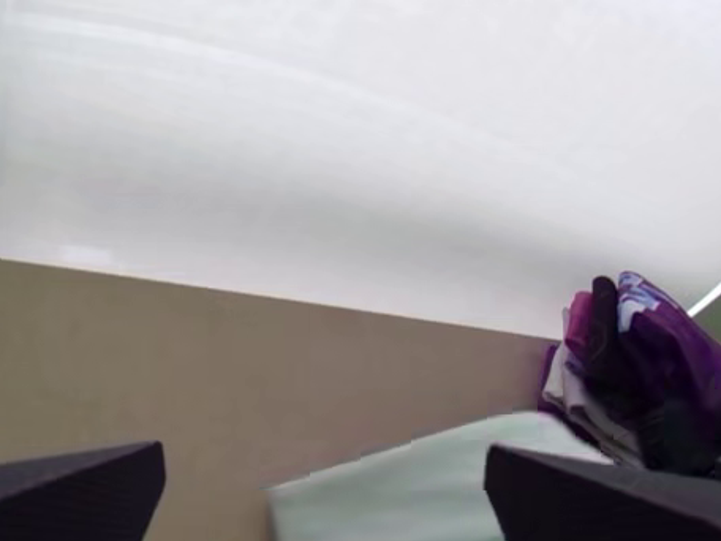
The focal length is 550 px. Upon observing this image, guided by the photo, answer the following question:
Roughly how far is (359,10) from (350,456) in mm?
406

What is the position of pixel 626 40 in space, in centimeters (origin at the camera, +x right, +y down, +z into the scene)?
(28.4, -24.9, 49.5)

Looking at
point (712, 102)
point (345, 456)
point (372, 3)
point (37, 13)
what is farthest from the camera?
point (712, 102)

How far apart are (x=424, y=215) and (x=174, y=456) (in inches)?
15.73

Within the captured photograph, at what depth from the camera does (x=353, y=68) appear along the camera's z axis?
18.65 inches

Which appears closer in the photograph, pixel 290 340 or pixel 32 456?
pixel 32 456

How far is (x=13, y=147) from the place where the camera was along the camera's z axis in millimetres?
425

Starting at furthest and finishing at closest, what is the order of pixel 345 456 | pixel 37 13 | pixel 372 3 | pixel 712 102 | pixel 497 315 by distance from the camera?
1. pixel 497 315
2. pixel 712 102
3. pixel 345 456
4. pixel 372 3
5. pixel 37 13

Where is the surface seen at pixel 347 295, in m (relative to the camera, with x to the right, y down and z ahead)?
(-0.018, 0.033, 0.738)

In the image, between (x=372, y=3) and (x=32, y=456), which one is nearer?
(x=32, y=456)

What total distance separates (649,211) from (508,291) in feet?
0.854

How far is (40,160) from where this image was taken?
448mm

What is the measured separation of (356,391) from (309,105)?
29.1cm

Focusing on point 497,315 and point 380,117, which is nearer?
point 380,117

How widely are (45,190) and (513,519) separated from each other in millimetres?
530

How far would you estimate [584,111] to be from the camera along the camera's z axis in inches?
22.53

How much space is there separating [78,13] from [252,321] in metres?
0.342

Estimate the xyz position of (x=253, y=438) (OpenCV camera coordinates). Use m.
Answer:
(-0.095, 0.150, 0.464)

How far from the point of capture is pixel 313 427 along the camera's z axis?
50.4 centimetres

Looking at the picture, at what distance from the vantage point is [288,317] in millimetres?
578

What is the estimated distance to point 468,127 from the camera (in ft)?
1.832

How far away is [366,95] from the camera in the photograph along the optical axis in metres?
0.501

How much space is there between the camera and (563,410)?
640mm
